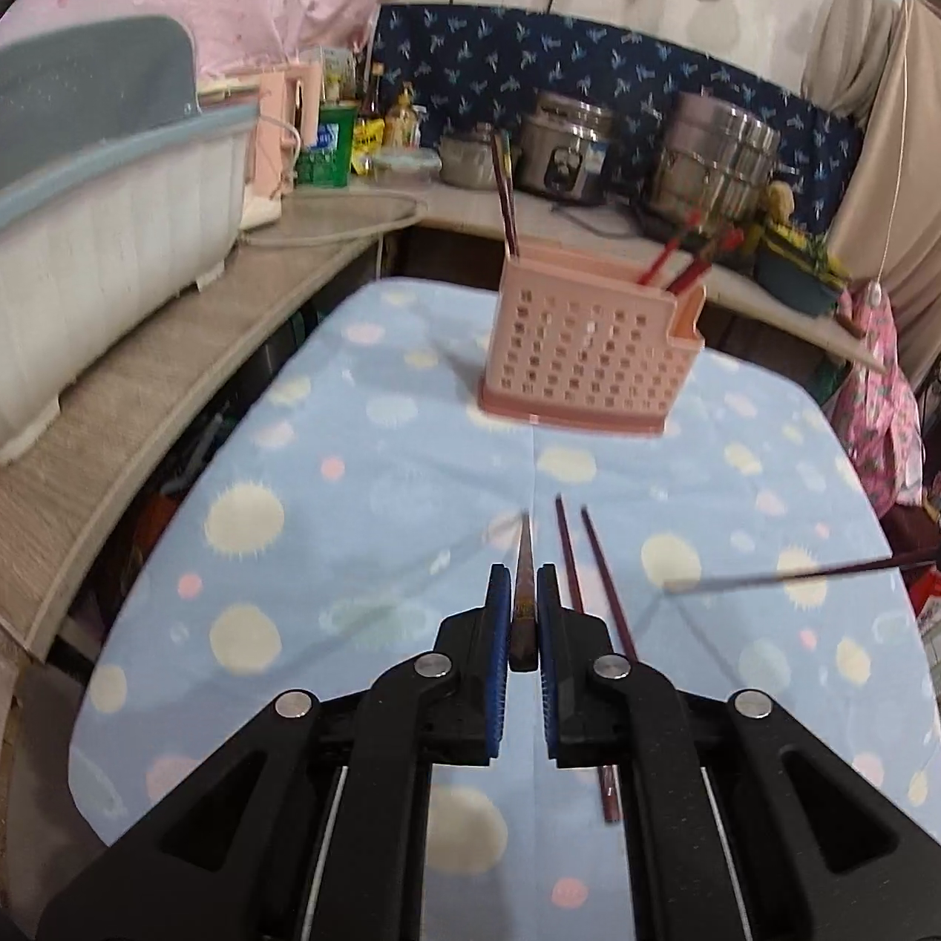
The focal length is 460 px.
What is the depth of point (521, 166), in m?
0.909
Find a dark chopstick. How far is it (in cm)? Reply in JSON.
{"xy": [605, 775], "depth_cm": 20.8}
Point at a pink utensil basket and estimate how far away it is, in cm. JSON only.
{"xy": [589, 349], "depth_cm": 36.5}
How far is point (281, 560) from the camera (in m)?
0.264
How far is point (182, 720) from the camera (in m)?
0.171
